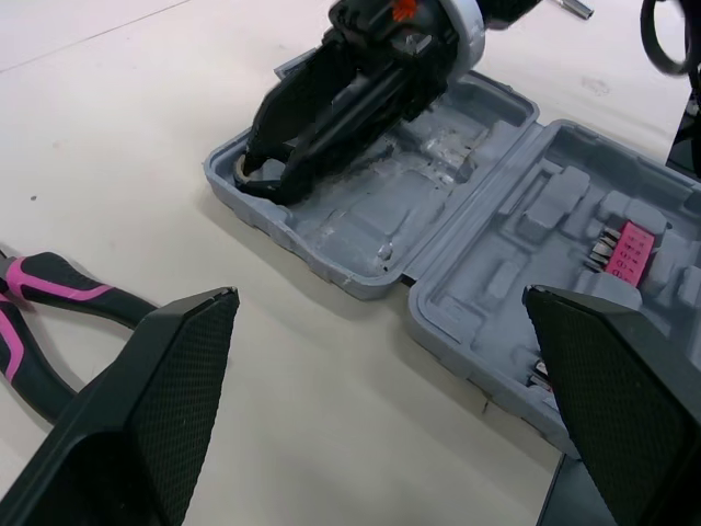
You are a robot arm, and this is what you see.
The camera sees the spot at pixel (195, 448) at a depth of 3.0 inches.
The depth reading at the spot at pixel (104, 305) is 7.0 inches.
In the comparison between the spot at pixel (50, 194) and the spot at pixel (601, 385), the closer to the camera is the spot at pixel (601, 385).
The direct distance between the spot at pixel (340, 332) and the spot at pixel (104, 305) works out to 4.0 inches.
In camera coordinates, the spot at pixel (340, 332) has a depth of 7.8 inches.
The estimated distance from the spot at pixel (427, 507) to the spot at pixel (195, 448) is 4.6 inches.
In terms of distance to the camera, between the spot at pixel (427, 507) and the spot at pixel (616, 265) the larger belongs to the spot at pixel (616, 265).
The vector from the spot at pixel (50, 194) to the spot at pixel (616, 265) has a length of 11.8 inches.
